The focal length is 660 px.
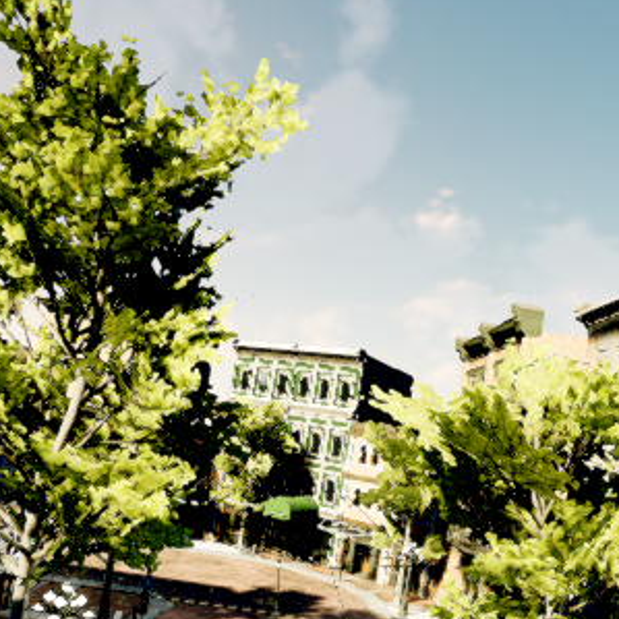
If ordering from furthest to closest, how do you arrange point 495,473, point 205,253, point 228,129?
point 228,129
point 205,253
point 495,473

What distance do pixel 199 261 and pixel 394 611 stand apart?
80.6ft

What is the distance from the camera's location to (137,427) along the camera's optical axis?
974 inches

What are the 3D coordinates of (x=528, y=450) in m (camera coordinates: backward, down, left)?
(-13.70, 3.03, -4.66)

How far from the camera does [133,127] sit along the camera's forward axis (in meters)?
14.4

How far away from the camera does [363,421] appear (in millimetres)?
44750

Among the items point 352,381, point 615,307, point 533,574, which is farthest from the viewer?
point 352,381

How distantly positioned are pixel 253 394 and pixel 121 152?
3528cm

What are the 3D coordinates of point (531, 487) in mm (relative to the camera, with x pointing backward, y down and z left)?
(-13907, 3902, -4807)

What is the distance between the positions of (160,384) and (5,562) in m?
12.0

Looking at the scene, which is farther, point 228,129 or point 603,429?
point 228,129

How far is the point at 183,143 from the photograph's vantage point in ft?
53.9

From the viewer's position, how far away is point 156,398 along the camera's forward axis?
42.4 ft

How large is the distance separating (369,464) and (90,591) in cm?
1926

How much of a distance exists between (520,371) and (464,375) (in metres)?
22.0

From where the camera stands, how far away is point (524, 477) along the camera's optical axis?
44.6 ft

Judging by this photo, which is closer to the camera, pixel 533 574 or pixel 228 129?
pixel 533 574

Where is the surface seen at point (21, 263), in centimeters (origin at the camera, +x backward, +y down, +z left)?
(-1490, -91, 631)

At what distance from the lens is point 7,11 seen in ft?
44.6

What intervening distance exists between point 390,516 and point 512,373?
2099cm

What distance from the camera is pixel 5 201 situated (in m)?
13.3

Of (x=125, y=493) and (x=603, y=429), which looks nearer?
(x=603, y=429)

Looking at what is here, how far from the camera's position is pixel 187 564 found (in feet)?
121
